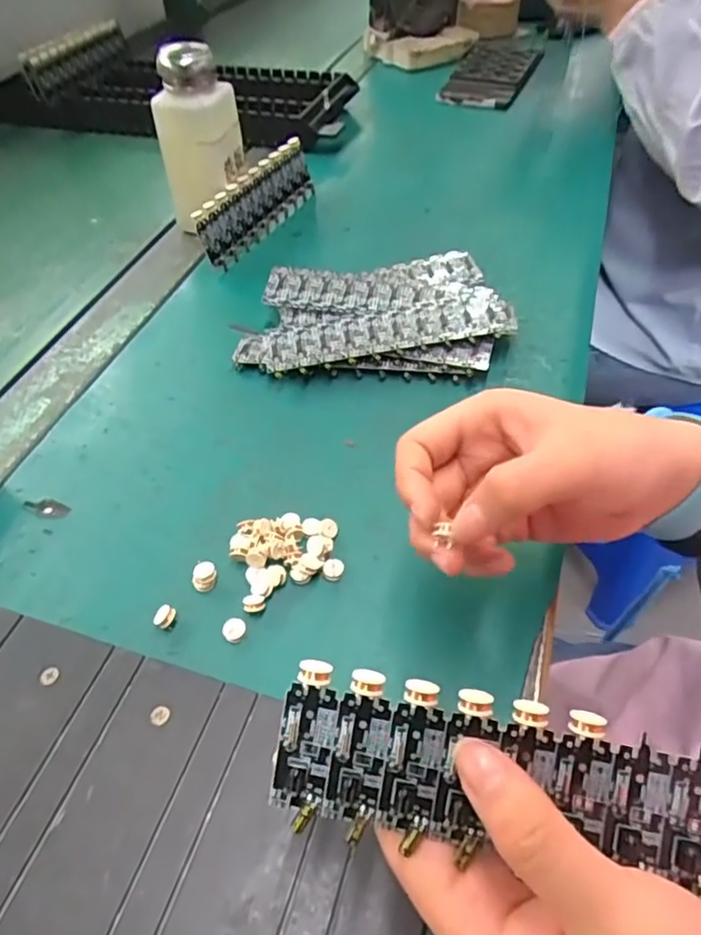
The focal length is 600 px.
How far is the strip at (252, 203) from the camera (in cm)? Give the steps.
Edge pixels: (203, 246), (305, 163)
Actual size ≈ 10.9 cm
Size in pixels = √((305 - 203)² + (246 - 163)²) = 132 px
Distance = focal length × actual size / size in pixels = 600 × 10.9 / 132 = 49.5 cm
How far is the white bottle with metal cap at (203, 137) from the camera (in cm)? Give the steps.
Edge pixels: (159, 49), (195, 233)
Actual size ≈ 14.6 cm
Size in pixels = √((195 - 159)² + (233 - 49)²) = 187 px
Distance = focal length × actual size / size in pixels = 600 × 14.6 / 187 = 46.8 cm
